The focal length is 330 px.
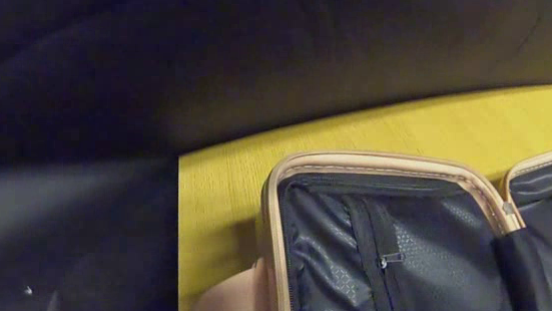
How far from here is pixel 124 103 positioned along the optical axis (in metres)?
0.253

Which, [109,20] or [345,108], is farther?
[345,108]

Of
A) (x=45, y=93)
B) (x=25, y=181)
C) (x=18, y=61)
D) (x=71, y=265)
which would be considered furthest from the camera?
(x=71, y=265)

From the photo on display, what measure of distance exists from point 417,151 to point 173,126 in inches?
11.33

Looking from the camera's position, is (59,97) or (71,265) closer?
(59,97)

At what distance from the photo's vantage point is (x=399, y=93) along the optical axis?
390mm

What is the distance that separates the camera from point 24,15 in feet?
0.432

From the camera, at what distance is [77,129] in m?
0.254

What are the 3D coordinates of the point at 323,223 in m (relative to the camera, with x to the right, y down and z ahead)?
(0.032, 0.049, 0.211)

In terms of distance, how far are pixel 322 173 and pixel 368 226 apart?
0.056m

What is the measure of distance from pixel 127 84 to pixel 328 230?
19.2 cm

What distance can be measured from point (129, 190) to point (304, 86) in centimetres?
24.9

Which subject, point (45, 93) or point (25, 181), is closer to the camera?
point (45, 93)

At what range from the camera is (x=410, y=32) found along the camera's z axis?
0.869ft

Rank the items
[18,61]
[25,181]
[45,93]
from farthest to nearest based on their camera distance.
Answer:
1. [25,181]
2. [45,93]
3. [18,61]

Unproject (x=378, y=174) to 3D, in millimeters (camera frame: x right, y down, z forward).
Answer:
(76, 12, 231)

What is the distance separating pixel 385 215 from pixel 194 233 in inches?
8.32

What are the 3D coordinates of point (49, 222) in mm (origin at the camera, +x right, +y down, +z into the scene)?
(-258, 78, 301)

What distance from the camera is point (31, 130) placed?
223 millimetres

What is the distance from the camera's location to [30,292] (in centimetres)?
29.4

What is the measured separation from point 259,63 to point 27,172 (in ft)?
0.848

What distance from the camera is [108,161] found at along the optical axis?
326 millimetres

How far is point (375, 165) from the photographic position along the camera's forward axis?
0.750 ft
